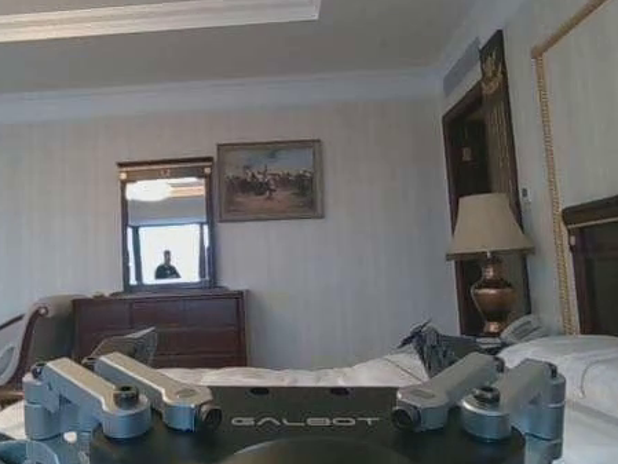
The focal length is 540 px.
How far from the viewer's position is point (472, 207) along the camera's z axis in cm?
289.7

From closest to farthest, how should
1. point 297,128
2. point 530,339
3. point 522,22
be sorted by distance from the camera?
point 530,339, point 522,22, point 297,128

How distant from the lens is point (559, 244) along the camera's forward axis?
2660mm

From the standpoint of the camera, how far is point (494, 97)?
3.232m

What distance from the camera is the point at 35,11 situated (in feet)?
10.278

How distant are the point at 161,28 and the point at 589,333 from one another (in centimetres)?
281.3

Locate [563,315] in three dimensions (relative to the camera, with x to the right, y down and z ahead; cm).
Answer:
(119.1, 39.4, 264.9)

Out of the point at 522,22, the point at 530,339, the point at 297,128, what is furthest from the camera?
the point at 297,128

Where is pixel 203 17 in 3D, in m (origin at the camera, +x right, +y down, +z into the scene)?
(-0.656, -1.332, 3.249)

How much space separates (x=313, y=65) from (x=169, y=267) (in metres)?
1.899

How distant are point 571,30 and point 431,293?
2.251m

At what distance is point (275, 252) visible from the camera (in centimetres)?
418.4

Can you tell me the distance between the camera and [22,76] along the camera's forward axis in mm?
3755

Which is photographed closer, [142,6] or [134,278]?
[142,6]

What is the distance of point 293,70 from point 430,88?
1102mm

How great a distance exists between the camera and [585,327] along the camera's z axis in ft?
7.739

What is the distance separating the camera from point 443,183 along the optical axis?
4299 mm

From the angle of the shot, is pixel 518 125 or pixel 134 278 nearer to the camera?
pixel 518 125

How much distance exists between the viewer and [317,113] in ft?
14.061

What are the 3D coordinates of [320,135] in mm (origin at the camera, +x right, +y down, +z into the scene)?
(82, -764, 4275)

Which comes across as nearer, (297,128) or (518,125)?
(518,125)

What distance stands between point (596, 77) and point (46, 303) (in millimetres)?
3266

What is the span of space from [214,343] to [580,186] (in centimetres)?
237.3
